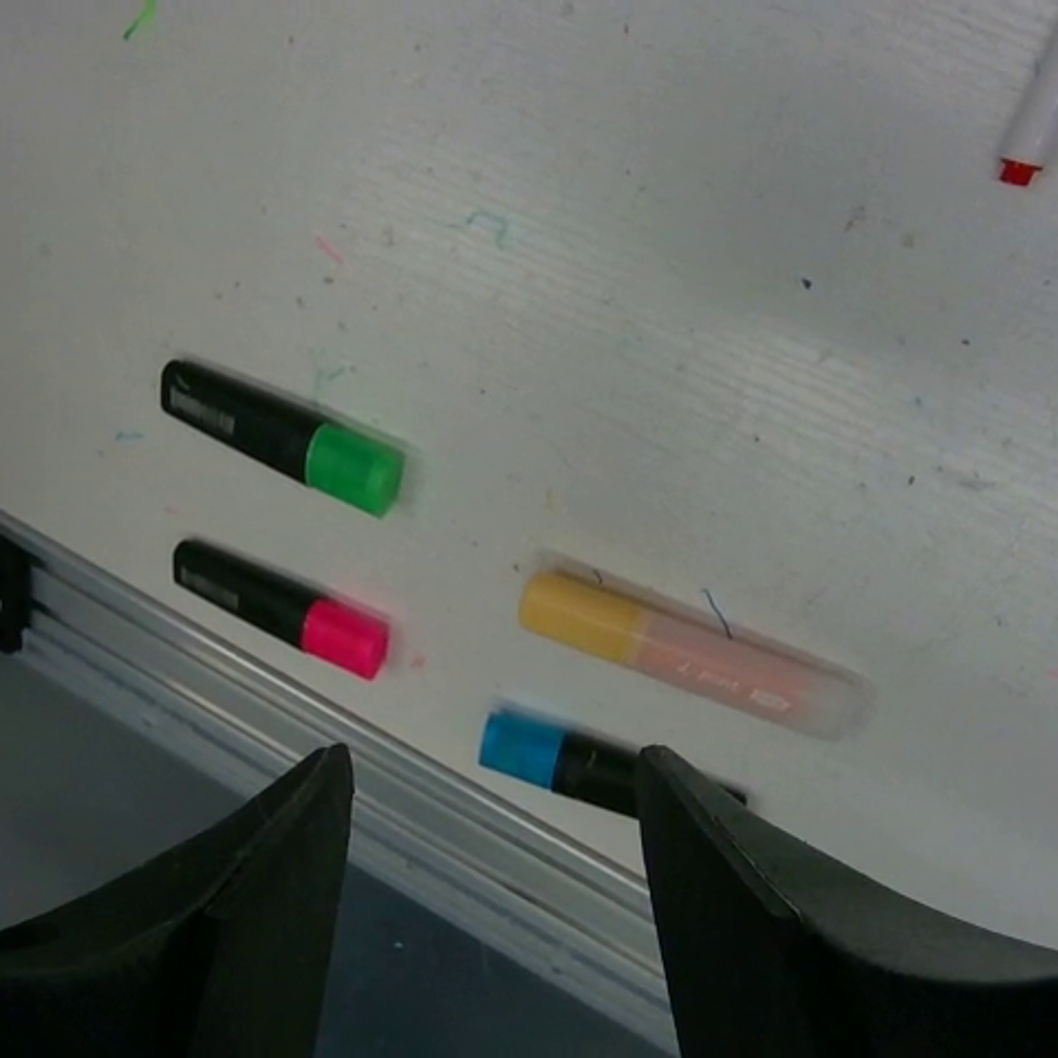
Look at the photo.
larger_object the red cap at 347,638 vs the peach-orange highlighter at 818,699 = peach-orange highlighter
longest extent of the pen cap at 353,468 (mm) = 36
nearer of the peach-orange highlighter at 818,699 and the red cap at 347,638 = peach-orange highlighter
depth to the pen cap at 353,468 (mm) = 313
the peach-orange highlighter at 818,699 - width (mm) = 22
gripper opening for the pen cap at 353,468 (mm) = 25
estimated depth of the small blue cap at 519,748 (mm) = 349
